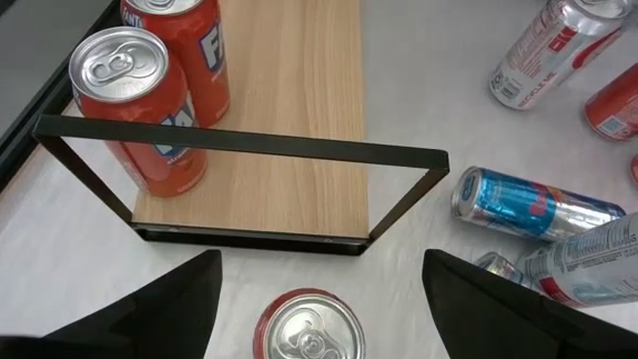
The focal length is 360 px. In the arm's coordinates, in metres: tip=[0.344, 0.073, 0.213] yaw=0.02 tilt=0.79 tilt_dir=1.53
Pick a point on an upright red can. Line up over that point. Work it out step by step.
Upright red can: pixel (310, 345)
Where the gripper would land: (293, 312)
Gap right in the picture: about 0.009 m
Gap up in the picture: about -0.017 m
Picture right, in the arm's axes = (cos(yaw), sin(yaw)) = (cos(0.02), sin(0.02)) = (1.000, 0.020)
Picture up, in the arm's axes = (-sin(yaw), cos(yaw)) = (-0.020, 1.000)
Move = gap right * picture right + gap up * picture up = 0.009 * (1.000, 0.020) + (-0.017) * (-0.020, 1.000) = (0.009, -0.017) m
Goal = tip + move = (0.344, 0.073) + (0.009, -0.017) = (0.353, 0.056) m
Length of the move = sqrt(0.009^2 + (-0.017)^2) = 0.019 m
Lined up before the move (within 0.02 m)? 0.019 < 0.02, so yes
